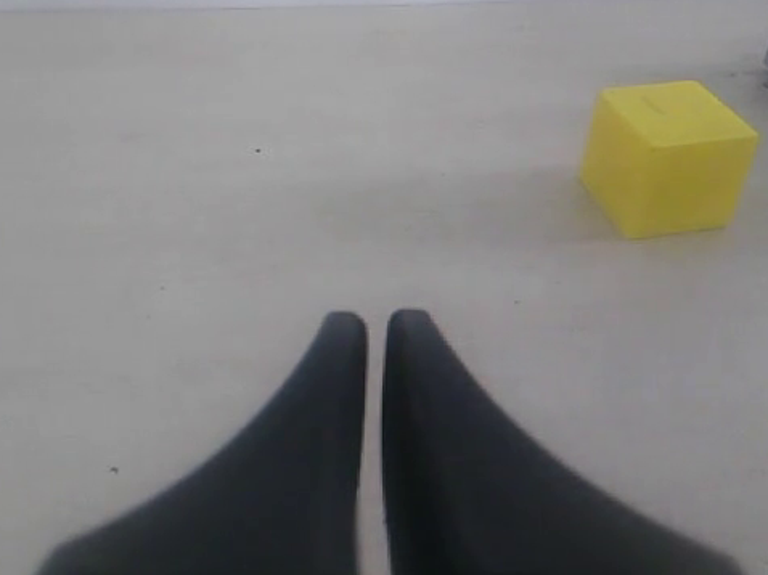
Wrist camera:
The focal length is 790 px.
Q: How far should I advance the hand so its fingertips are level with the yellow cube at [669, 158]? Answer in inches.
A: 10.8
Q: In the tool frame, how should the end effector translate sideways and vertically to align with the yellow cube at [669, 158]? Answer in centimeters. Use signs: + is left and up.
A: (-14.1, -5.4)
